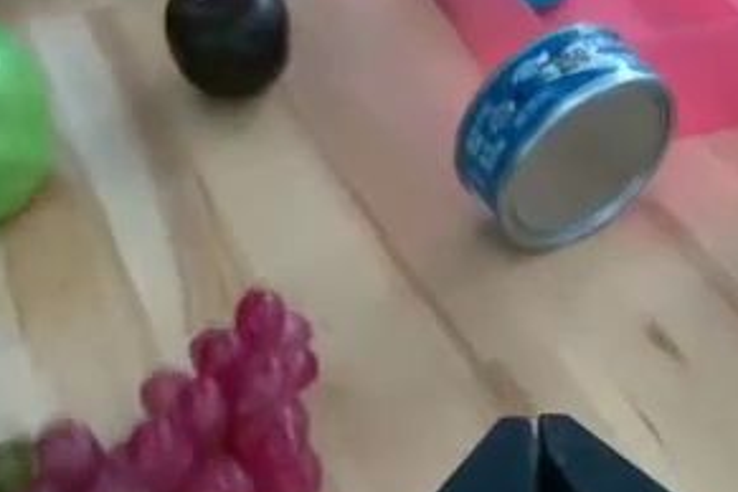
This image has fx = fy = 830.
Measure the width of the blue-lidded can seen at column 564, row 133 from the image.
Approx. 75 mm.
